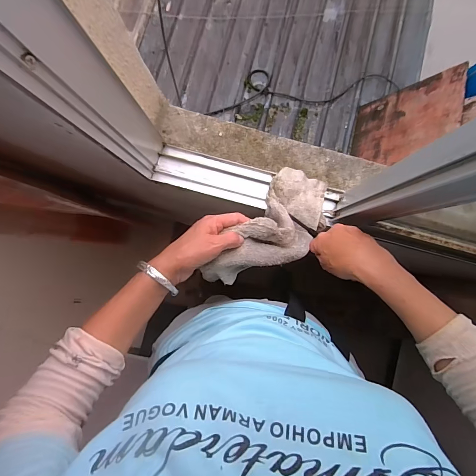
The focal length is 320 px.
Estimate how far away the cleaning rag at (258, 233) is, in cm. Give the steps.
Endpoints: (321, 180), (226, 284)
True size ≈ 22.4 cm
Size in the image = √((321 − 226)² + (284 − 180)²) = 141 px
Distance = focal length × true size / size in the image = 320 × 22.4 / 141 = 50.8 cm
